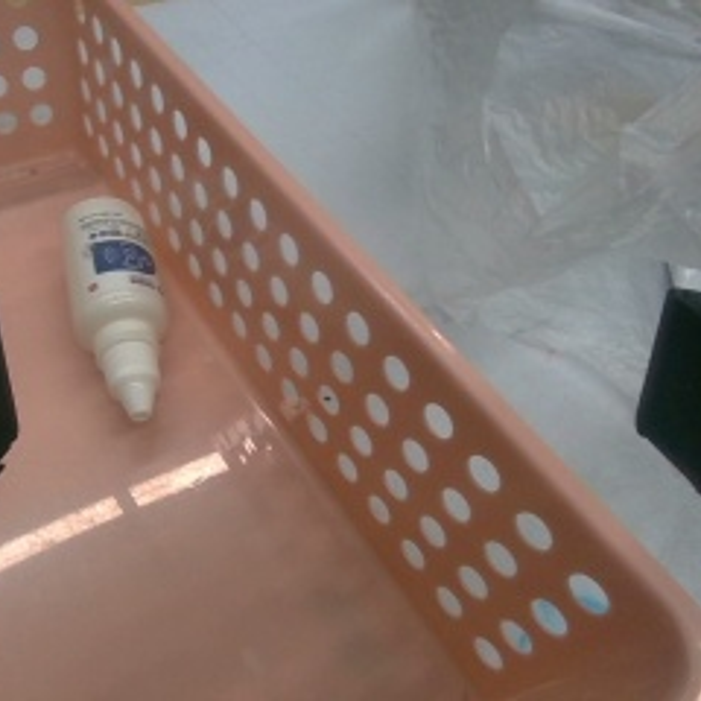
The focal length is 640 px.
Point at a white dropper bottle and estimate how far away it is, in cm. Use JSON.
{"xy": [112, 270], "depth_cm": 20.2}
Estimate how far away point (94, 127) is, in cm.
25.3
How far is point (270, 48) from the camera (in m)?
0.357
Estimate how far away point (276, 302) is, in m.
0.183
